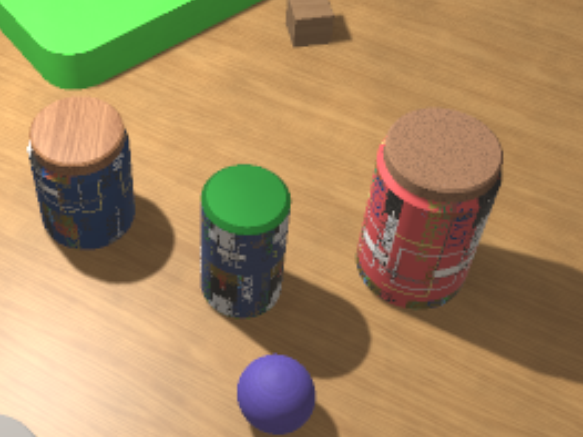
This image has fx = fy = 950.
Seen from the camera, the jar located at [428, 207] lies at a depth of 69.8 centimetres.
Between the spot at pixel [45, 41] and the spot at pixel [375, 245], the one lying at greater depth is the spot at pixel [45, 41].
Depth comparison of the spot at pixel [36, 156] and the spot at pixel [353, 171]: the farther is the spot at pixel [353, 171].
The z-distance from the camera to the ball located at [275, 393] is 68.9 centimetres.
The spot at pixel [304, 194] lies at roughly 86.8 centimetres from the camera.
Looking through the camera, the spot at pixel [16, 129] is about 88.9 centimetres away.
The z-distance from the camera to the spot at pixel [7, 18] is 93.2 centimetres.
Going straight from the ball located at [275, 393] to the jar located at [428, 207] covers 16.9 centimetres.
